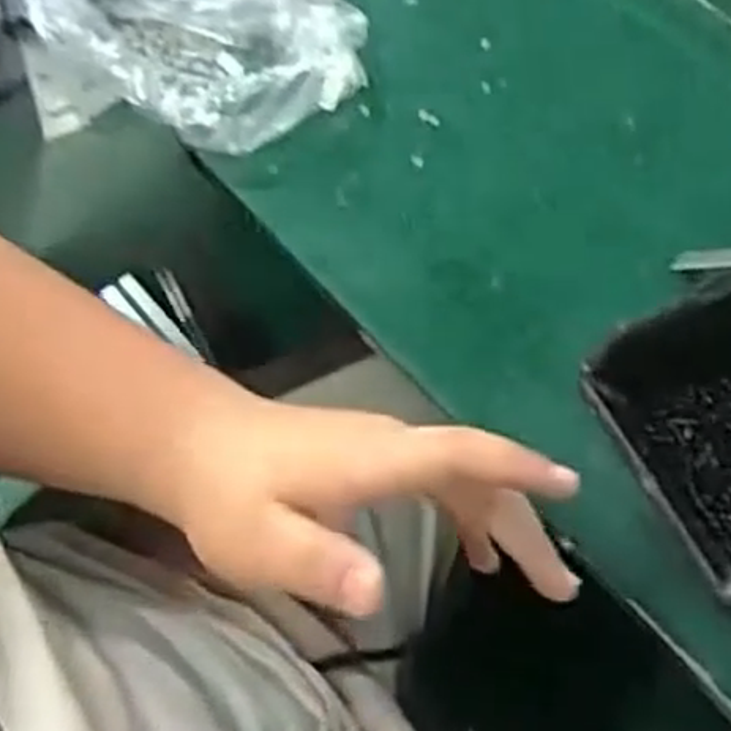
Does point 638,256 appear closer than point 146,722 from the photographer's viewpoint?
No

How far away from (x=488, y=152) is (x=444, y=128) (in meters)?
0.03

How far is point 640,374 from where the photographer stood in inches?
18.25

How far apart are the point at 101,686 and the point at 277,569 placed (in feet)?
0.28

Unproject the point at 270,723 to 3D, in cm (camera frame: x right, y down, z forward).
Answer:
(-3.9, 15.1, 46.7)

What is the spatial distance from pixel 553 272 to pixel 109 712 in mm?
276

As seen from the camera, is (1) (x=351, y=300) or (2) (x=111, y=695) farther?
(1) (x=351, y=300)

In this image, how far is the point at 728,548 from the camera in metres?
0.43

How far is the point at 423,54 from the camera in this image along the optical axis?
0.60m

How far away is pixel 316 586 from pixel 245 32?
356 mm

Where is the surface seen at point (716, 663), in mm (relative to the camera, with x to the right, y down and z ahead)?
(143, 121, 425)

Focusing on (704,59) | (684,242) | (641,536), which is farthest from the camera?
(704,59)

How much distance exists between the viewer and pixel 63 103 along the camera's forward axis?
1.931 ft

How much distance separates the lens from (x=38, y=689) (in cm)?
35.5

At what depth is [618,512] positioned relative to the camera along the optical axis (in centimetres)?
45.0

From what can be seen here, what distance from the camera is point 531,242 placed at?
20.76 inches

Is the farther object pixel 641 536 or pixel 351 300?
pixel 351 300

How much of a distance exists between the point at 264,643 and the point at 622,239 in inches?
10.62

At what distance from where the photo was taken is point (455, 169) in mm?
556

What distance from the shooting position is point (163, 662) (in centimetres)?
43.9

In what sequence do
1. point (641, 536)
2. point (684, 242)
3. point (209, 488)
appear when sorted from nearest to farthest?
point (209, 488) < point (641, 536) < point (684, 242)

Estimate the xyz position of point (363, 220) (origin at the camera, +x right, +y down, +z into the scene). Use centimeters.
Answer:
(-0.1, -7.7, 54.7)

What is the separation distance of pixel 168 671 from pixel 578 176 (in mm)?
308
